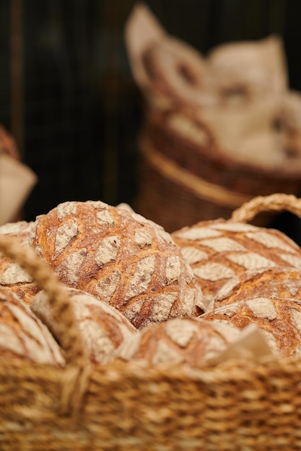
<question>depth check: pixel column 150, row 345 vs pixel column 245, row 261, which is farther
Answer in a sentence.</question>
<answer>Between pixel column 150, row 345 and pixel column 245, row 261, the one lying at greater depth is pixel column 245, row 261.</answer>
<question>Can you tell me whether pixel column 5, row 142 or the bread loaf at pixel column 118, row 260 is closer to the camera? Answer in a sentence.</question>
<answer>Looking at pixel column 5, row 142 and the bread loaf at pixel column 118, row 260, what sits nearer the lens is the bread loaf at pixel column 118, row 260.</answer>
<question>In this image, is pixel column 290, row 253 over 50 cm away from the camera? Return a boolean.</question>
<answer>True</answer>
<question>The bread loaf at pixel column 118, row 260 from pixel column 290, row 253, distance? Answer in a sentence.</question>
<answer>In the real scene, the bread loaf at pixel column 118, row 260 and pixel column 290, row 253 are separated by 24.6 cm, point to point.</answer>
